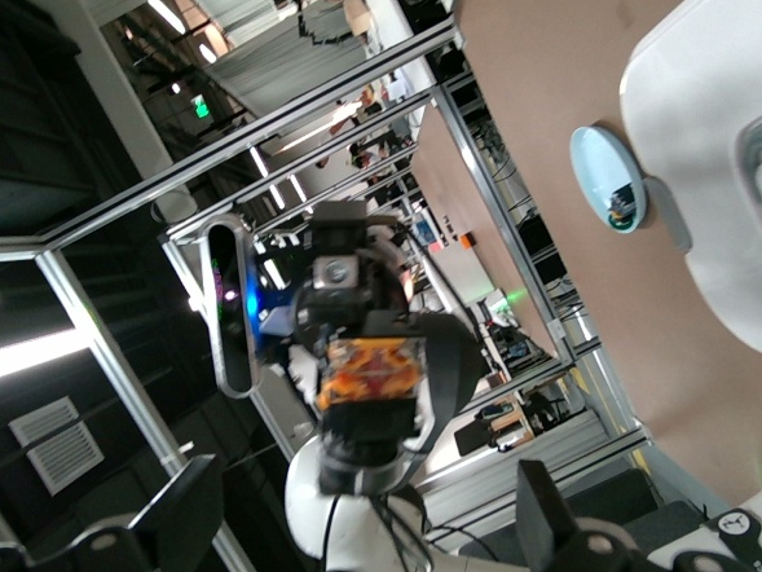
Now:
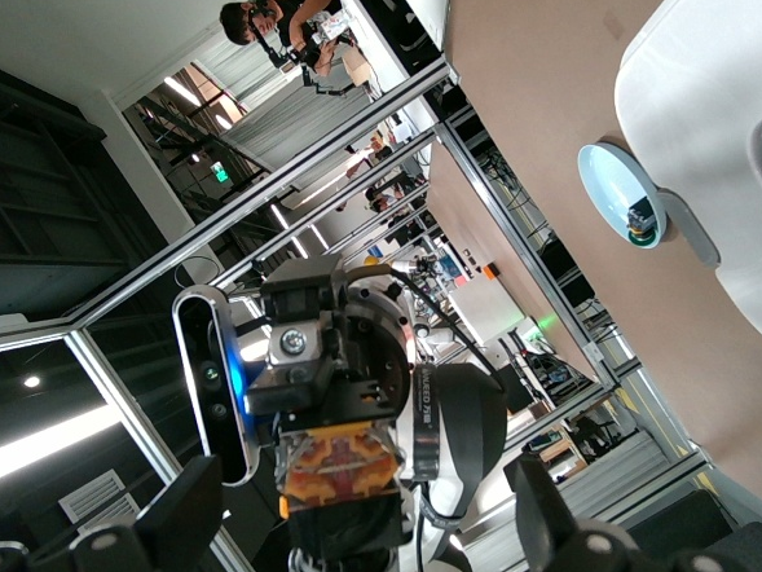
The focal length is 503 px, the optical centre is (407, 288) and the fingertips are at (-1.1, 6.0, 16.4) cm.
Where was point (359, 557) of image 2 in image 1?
[377, 444]
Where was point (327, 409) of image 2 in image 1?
[367, 327]
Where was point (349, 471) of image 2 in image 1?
[380, 376]
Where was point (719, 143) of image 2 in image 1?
[706, 140]
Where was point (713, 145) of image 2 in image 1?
[700, 141]
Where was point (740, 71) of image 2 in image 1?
[735, 79]
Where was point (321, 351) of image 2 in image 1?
[358, 281]
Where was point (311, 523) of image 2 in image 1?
[345, 413]
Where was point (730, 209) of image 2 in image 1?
[708, 201]
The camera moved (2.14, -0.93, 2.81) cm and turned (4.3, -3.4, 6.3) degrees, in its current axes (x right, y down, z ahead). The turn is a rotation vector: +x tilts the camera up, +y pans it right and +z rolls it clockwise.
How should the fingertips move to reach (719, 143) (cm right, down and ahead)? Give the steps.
Match in image 1: (706, 140)
Lens distortion: small
With the camera's turn undone = (706, 140) rotated by (-4.3, 3.4, -6.3) degrees = (724, 142)
Parallax in x = 724 − 719 = 5 px, too small to triangulate
Depth ≈ 25.2 cm
Right of the camera ≈ 15.9 cm
Down from the camera ≈ -7.4 cm
From the fingertips = (right, down, depth) − fingertips = (15.9, -7.4, 25.2) − (-1.1, 6.0, 16.4) = (17.0, -13.4, 8.8) cm
Between the fingers? no
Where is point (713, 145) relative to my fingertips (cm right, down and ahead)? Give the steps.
Match in image 1: (700, 141)
Lens distortion: small
With the camera's turn undone = (700, 141) rotated by (-4.3, 3.4, -6.3) degrees = (718, 144)
Parallax in x = 718 − 713 = 5 px, too small to triangulate
Depth ≈ 25.8 cm
Right of the camera ≈ 15.9 cm
Down from the camera ≈ -7.4 cm
From the fingertips = (right, down, depth) − fingertips = (15.9, -7.4, 25.8) − (-1.1, 6.0, 16.4) = (17.0, -13.4, 9.4) cm
Between the fingers? no
